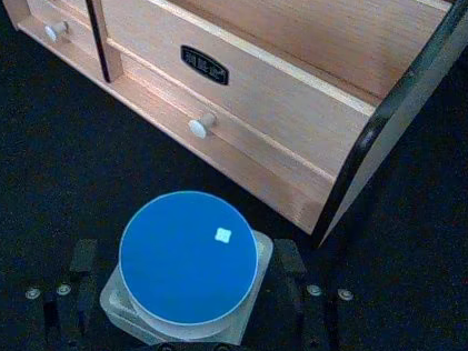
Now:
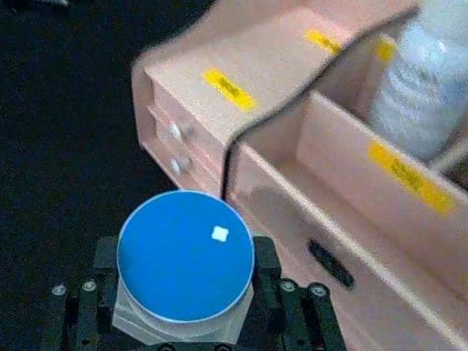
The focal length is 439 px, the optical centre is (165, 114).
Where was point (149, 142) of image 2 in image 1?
[24, 22]
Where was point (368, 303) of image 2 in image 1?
[246, 90]
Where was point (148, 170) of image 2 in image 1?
[26, 52]
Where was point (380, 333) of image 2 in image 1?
[264, 118]
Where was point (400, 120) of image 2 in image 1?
out of view
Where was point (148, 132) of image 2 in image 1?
[20, 10]
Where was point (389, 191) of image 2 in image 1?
out of view
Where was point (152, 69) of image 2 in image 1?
out of view
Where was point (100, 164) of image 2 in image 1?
out of view
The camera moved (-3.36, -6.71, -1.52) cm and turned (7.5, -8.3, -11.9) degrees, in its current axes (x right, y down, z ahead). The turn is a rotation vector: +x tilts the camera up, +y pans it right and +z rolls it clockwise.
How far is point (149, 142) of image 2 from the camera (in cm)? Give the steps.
In image 1: (24, 22)
Lens distortion: small
With the camera's turn undone = (24, 22) rotated by (-7.5, 8.3, 11.9) degrees = (108, 63)
Shift in y = 63 - 142 = -79 px
Pixels from centre = 63 - 114 = -51 px
Depth = (focal length * move down - pixels from centre * move ahead) / shift = (439 * (-6.71) - (-51) * (-1.52)) / (-79) = (-2945.69 - 77.52) / (-79) = -3023.21 / (-79) = 38.3 cm
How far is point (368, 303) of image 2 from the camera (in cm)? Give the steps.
In image 1: (246, 90)
Lens distortion: small
With the camera's turn undone = (246, 90) rotated by (-7.5, 8.3, 11.9) degrees = (311, 172)
Shift in y = 172 - 303 = -131 px
Pixels from centre = 172 - 114 = 58 px
Depth = (focal length * move down - pixels from centre * move ahead) / shift = (439 * (-6.71) - 58 * (-1.52)) / (-131) = (-2945.69 - (-88.16)) / (-131) = -2857.53 / (-131) = 21.8 cm
